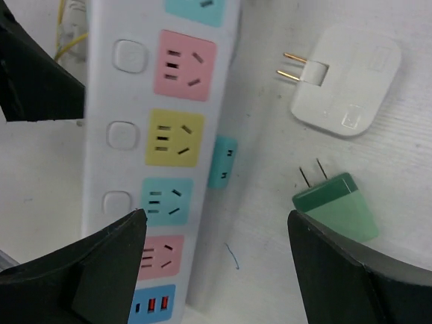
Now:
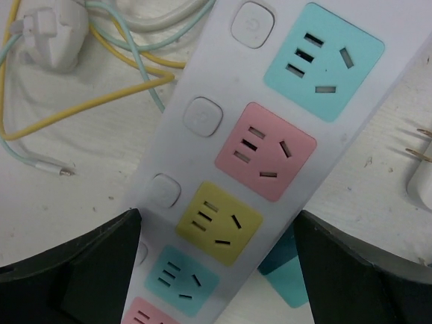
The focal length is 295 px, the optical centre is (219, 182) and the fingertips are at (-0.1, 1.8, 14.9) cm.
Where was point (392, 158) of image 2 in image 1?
[279, 87]
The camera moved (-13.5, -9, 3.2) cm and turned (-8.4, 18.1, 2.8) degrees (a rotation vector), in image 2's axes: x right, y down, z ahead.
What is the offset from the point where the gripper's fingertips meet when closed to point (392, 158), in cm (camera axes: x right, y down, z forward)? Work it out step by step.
Match in image 1: (279, 87)
Lens distortion: small
With the camera's turn undone = (279, 87) rotated by (8.4, -18.1, -2.8) degrees = (179, 37)
Parallax in x = 179 - 392 = -213 px
Pixels from centre = 179 - 219 = -40 px
Depth = (focal length * move right - pixels from centre * move ahead) / parallax = (295 * (-13.5) - (-40) * 3.2) / (-213) = (-3982.5 - (-128)) / (-213) = -3854.5 / (-213) = 18.1 cm
Right of the camera = (x - centre x) * depth / focal length = (392 - 219) * 18.1 / 295 = 10.6 cm
Down from the camera = (y - centre y) * depth / focal length = (158 - 182) * 18.1 / 295 = -1.5 cm
Offset = (right, down, depth) - fingertips = (10.6, -1.5, 18.1) - (-0.1, 1.8, 14.9) = (10.7, -3.3, 3.2) cm
Between the fingers? no
